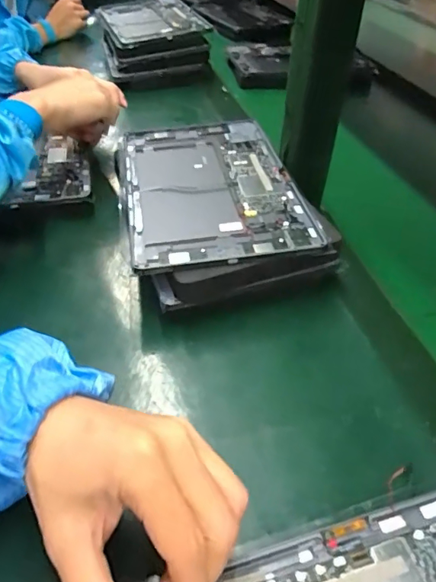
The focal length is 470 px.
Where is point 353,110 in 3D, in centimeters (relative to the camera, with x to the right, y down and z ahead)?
(23.7, -31.9, 80.9)

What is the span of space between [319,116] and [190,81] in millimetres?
231

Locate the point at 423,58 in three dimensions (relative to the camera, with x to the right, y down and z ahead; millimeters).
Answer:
(463, -527, 1037)

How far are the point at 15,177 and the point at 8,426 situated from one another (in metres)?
0.261

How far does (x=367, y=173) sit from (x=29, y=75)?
503 millimetres

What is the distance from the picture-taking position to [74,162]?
21.94 inches

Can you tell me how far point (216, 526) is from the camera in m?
0.219

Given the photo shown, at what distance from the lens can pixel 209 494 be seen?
0.222m

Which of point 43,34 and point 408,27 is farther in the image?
point 408,27

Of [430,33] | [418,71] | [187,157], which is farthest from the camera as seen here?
[430,33]

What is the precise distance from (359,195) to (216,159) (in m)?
0.218

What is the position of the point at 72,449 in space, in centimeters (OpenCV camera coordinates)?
(-6.8, 7.3, 22.5)

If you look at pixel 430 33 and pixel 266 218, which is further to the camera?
pixel 430 33

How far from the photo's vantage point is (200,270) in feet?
1.259

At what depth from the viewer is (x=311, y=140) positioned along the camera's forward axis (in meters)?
0.802

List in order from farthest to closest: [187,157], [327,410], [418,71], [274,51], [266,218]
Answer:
[418,71] > [274,51] > [187,157] > [266,218] > [327,410]

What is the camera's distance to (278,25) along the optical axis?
1066 mm

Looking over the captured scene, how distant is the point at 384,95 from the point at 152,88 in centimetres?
40.9

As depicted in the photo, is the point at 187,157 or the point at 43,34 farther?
the point at 43,34

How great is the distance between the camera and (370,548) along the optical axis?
269mm

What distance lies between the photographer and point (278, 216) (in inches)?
17.08

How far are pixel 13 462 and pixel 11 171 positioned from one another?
275 mm

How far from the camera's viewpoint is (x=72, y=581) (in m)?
0.207
